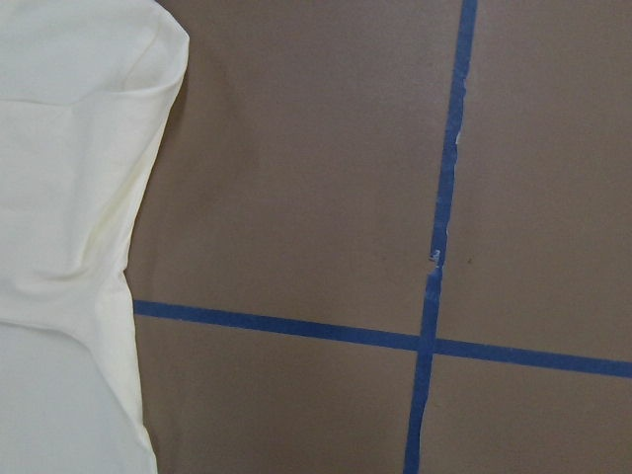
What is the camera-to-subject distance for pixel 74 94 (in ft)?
1.03

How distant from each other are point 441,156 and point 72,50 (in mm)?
264

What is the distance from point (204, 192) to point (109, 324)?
0.348 ft

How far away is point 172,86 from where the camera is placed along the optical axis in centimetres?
30.9

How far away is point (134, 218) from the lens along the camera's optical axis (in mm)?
307

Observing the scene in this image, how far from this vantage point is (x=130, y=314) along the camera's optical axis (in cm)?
30.0

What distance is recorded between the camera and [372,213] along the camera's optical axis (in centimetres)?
30.3

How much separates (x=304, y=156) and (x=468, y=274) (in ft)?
0.44

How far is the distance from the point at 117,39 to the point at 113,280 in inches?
6.54

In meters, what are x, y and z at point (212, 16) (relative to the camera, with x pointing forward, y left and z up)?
(0.313, 0.072, 0.151)

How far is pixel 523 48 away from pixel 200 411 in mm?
322

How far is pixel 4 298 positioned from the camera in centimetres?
30.7

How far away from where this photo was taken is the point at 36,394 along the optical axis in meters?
0.30

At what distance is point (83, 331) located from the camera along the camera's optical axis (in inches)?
11.78

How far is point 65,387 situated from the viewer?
11.86 inches

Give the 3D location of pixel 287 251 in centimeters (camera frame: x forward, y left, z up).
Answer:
(30.4, 2.0, -1.1)

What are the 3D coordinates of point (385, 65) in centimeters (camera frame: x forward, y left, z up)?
(30.6, -4.6, 11.4)

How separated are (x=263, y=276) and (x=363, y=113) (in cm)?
12.9
